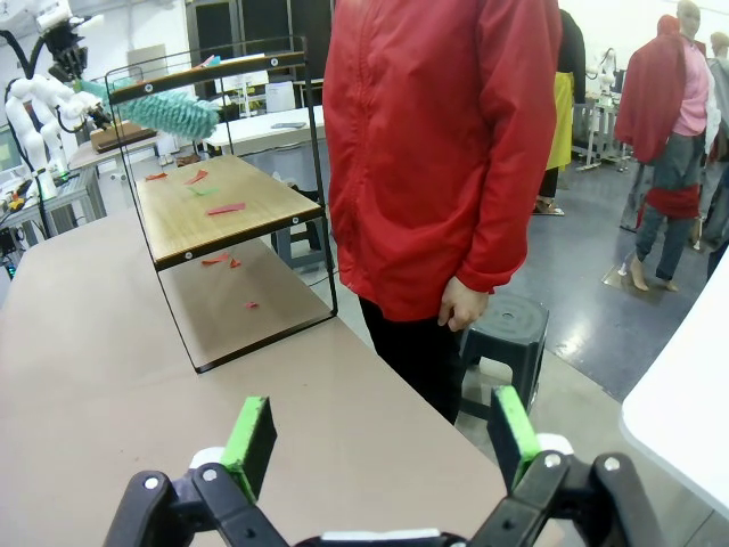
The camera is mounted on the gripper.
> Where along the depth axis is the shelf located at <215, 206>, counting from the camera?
~0.513 meters
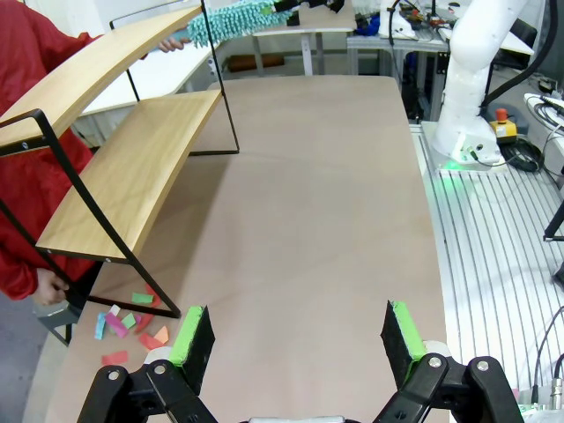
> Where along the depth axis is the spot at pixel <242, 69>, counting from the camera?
~3.144 meters
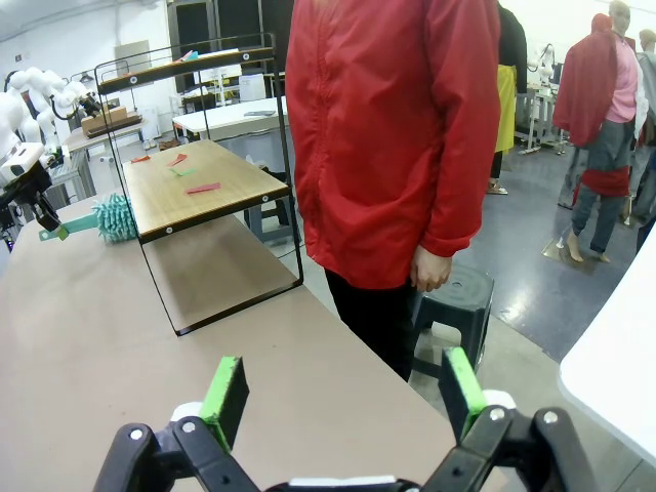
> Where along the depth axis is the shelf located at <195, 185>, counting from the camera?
~0.521 meters
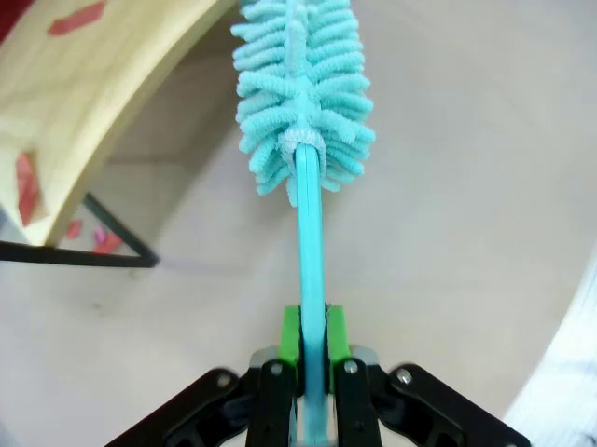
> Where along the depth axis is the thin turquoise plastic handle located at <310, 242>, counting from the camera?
~0.127 meters
